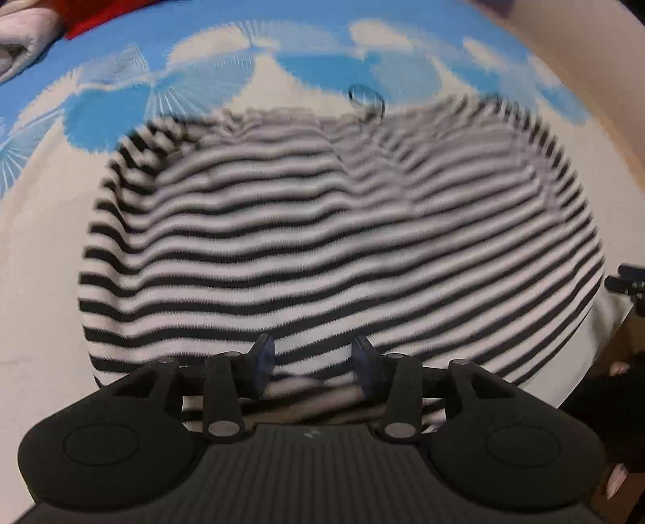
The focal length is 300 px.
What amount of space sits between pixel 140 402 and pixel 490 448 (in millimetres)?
84

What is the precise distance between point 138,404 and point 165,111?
32.2 cm

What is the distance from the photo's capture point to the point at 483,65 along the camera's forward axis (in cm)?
43.8

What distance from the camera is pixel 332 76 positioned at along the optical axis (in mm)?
325

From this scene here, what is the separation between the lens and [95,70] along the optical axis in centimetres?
30.6

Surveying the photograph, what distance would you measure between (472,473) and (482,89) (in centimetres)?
54.6

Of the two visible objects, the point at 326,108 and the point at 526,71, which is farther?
the point at 526,71

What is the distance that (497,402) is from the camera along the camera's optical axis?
0.062 meters

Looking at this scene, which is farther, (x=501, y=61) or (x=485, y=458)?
(x=501, y=61)

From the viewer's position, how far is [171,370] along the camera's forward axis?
8.5 centimetres

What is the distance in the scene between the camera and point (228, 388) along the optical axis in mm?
78

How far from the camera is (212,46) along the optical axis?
34.1 cm

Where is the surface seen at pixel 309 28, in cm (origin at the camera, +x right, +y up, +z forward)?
(-0.8, 41.4, 39.1)

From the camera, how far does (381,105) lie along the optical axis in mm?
310

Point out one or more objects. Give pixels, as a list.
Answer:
- black-and-white striped garment (331, 238)
- red cloth (93, 15)

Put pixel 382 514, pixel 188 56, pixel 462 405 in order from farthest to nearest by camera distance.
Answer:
pixel 188 56, pixel 462 405, pixel 382 514

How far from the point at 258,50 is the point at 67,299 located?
39.3cm

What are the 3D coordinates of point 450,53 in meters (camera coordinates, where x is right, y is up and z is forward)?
(0.268, 0.423, 0.428)
